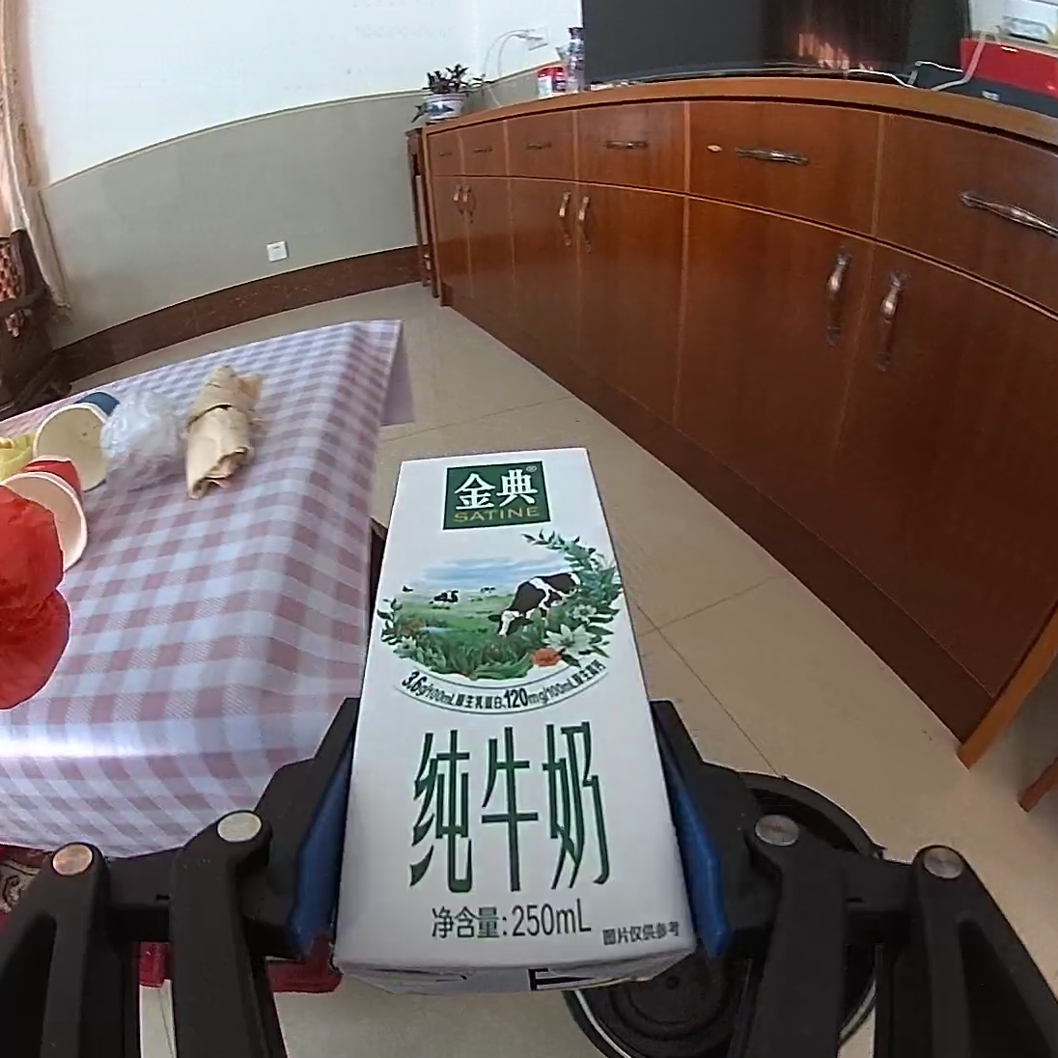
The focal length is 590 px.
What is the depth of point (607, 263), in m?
1.115
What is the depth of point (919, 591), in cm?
65.4
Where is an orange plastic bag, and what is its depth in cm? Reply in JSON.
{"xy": [13, 588], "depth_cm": 12.5}
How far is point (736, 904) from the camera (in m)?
0.063
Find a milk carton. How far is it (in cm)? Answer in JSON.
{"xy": [511, 854], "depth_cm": 8.2}
